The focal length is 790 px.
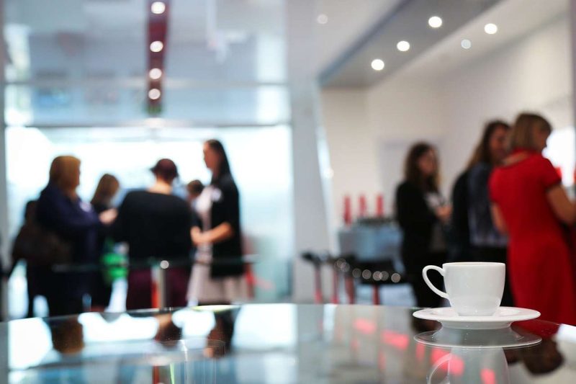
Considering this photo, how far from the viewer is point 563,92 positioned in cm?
796

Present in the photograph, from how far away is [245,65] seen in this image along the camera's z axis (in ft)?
26.0

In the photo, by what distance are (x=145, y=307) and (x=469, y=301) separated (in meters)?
3.35

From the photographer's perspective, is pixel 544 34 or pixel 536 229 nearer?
pixel 536 229

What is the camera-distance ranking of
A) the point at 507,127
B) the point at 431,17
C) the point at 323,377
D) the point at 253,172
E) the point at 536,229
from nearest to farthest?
the point at 323,377 → the point at 536,229 → the point at 507,127 → the point at 431,17 → the point at 253,172

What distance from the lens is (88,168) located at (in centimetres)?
956

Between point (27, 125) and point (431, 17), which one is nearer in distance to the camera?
point (431, 17)

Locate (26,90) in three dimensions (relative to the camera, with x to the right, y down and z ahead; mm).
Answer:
(-2763, -1072, 8375)

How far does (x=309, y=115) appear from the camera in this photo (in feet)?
30.5

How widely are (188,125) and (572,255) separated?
6741 mm

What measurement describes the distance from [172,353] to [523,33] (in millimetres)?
8253

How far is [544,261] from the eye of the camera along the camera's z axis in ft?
10.7

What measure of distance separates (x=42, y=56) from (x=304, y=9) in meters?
2.77

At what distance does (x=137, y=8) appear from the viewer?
585 cm

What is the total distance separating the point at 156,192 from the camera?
4234mm

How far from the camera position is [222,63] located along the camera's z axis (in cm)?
786

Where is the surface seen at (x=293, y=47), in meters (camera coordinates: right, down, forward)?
(0.05, -1.33, 7.31)

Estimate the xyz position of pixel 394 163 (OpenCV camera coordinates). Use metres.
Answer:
(1.58, -0.42, 11.77)

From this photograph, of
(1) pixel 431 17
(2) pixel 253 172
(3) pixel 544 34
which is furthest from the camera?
(2) pixel 253 172

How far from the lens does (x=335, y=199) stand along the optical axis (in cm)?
930

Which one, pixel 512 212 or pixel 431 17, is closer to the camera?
pixel 512 212

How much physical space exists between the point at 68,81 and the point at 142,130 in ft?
4.89

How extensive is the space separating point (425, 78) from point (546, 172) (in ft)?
28.3
